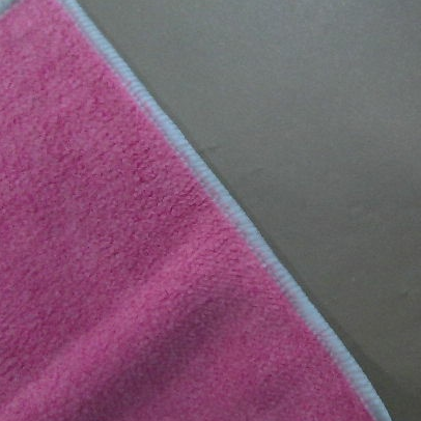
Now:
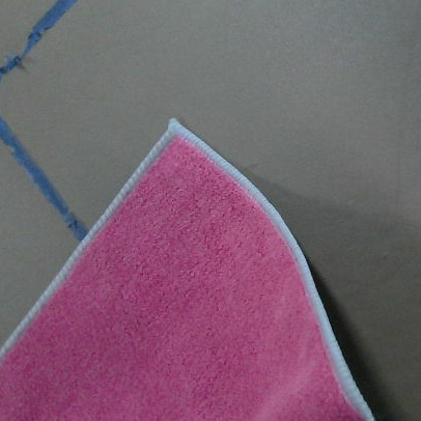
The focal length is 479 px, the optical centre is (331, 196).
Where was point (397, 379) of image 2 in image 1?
out of view
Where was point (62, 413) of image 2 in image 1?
out of view
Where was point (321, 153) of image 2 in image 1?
[315, 134]
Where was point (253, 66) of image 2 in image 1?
[218, 1]
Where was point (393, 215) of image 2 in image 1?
[420, 230]
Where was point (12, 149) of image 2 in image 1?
out of view
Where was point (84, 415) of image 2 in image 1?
out of view
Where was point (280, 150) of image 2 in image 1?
[253, 127]
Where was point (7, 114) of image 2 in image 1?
out of view
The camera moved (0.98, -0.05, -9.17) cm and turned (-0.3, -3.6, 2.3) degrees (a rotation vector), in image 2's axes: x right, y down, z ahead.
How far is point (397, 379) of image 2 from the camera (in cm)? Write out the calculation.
In image 1: out of view, so can't triangulate
Estimated depth ≈ 26.0 cm
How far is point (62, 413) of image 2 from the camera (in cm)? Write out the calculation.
In image 1: out of view, so can't triangulate
Estimated depth ≈ 28.4 cm
